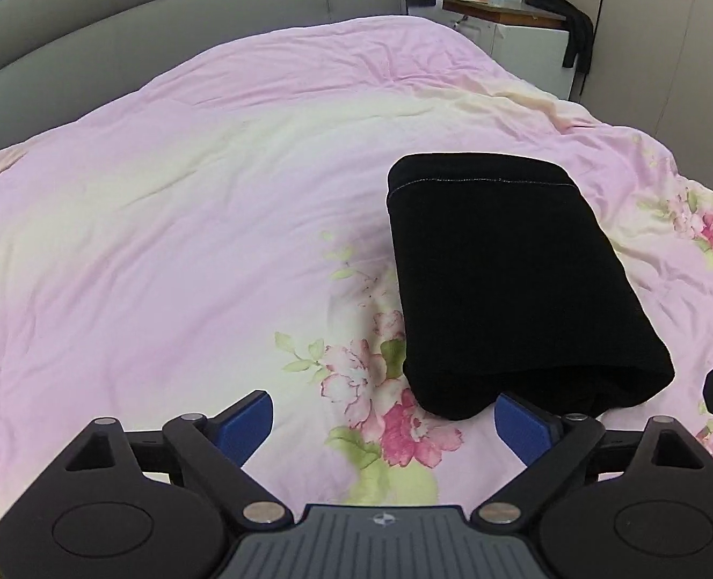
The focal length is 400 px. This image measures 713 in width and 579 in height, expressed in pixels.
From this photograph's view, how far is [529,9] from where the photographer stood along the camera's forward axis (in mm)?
1194

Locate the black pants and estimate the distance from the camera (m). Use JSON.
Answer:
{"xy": [504, 286], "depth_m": 0.309}

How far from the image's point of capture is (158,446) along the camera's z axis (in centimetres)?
8.4

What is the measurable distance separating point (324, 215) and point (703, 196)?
2.004 feet

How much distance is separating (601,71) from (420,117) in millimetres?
1310

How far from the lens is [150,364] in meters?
0.35

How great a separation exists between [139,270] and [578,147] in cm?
70.3

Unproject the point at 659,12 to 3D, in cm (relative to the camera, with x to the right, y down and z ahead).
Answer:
(113.7, -108.7, 91.1)

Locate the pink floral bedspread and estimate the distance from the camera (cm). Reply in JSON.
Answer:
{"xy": [166, 243], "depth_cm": 46.8}

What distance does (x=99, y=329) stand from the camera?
37.6 cm

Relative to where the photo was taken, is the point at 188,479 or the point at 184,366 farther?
the point at 184,366

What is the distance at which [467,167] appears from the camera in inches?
15.56

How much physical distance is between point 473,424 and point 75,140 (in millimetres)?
899

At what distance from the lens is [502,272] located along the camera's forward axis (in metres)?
0.32

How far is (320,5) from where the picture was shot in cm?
103.6

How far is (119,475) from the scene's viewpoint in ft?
0.21

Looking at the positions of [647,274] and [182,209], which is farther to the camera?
[182,209]

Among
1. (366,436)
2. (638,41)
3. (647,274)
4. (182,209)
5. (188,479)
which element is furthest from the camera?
(638,41)

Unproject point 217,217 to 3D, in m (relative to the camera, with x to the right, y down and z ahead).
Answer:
(-0.183, -0.094, 0.498)
